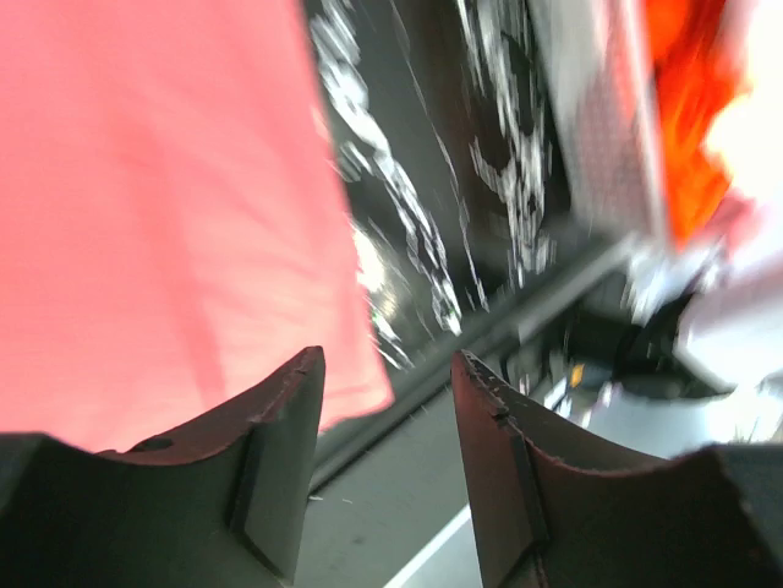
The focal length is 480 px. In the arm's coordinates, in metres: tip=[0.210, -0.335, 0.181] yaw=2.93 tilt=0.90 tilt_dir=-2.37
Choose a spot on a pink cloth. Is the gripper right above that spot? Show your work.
Pink cloth: at (178, 254)
Spot straight below the gripper: (228, 292)
Offset right in the image: about -0.028 m
Offset up in the image: about 0.024 m
Image right, in the arm's axes = (cos(yaw), sin(yaw)) = (cos(2.93), sin(2.93)) = (-0.978, 0.210)
Image up, in the arm's axes = (-sin(yaw), cos(yaw)) = (-0.210, -0.978)
Move = offset right * image right + offset up * image up = -0.028 * (-0.978, 0.210) + 0.024 * (-0.210, -0.978) = (0.022, -0.029) m
Target = tip + move = (0.210, -0.335) + (0.022, -0.029) = (0.232, -0.364) m
Distance to move = sqrt(0.022^2 + (-0.029)^2) = 0.036 m
Lined up (within 0.02 m)? 0.036 >= 0.02, so no
